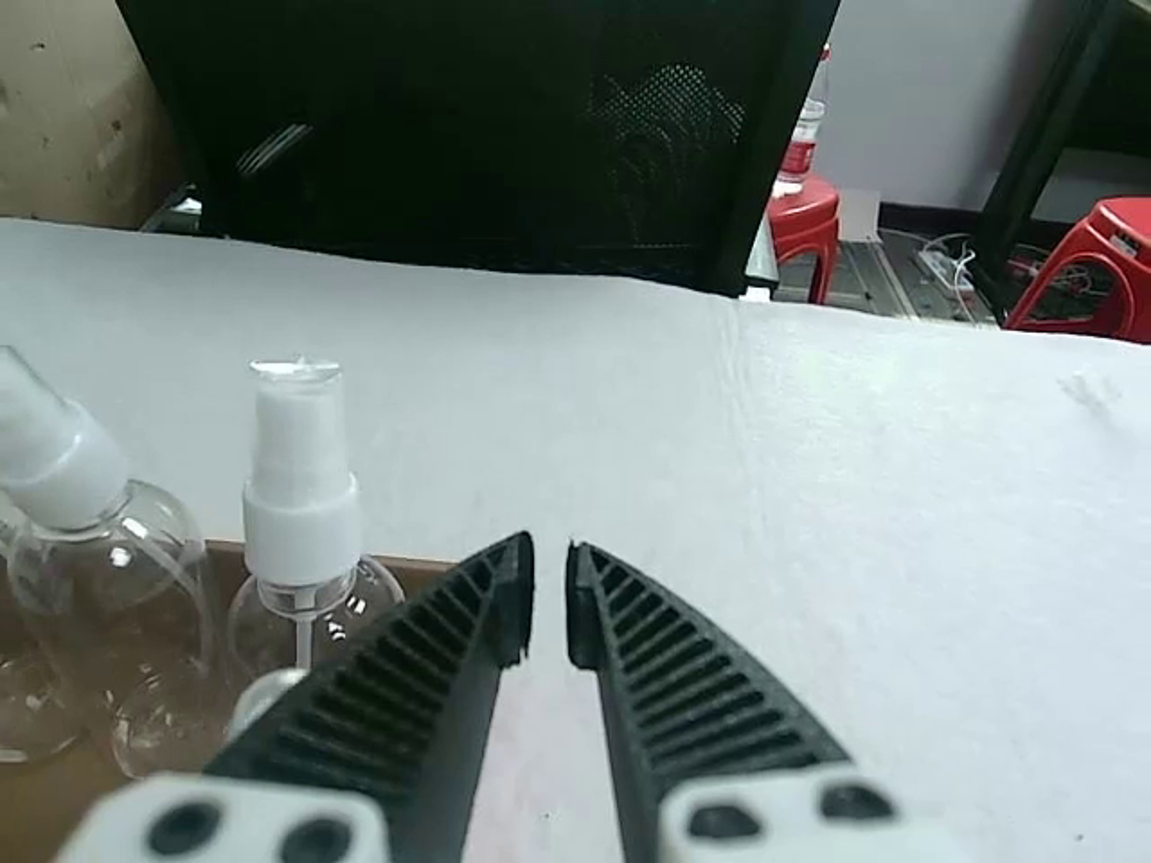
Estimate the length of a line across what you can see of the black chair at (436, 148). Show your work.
Physical size: about 44.3 cm
Edge pixels: (184, 148), (786, 148)
Size in pixels = 786 - 184 = 602 px
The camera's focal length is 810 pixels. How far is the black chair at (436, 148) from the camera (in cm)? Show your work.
Depth = focal length * physical size / size in pixels = 810 * 44.3 / 602 = 59.6 cm
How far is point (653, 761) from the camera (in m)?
0.085
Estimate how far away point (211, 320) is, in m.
0.412
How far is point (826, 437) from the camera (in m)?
0.401
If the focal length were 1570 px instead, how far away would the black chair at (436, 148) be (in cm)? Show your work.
Depth = focal length * physical size / size in pixels = 1570 * 44.3 / 602 = 115.5 cm
